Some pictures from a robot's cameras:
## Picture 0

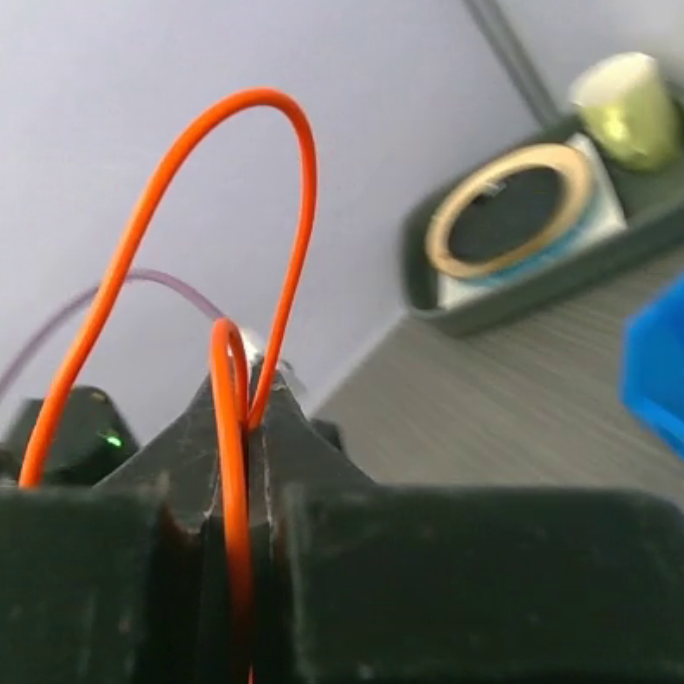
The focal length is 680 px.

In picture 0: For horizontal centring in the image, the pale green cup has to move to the left.
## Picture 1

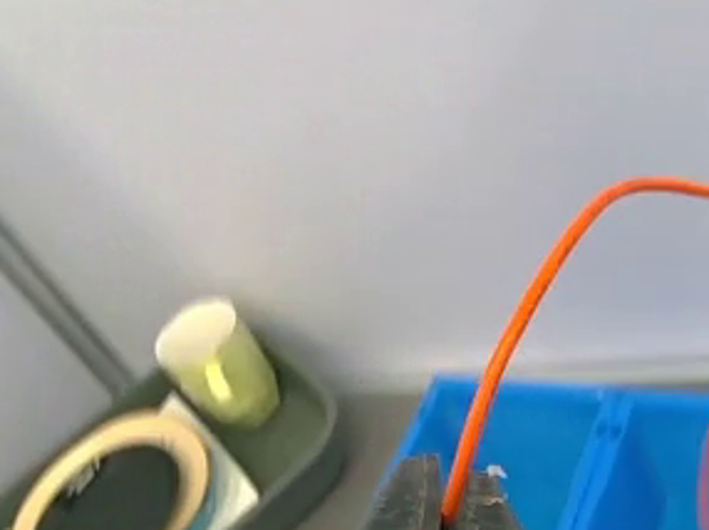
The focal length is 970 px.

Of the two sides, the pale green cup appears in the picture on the left.
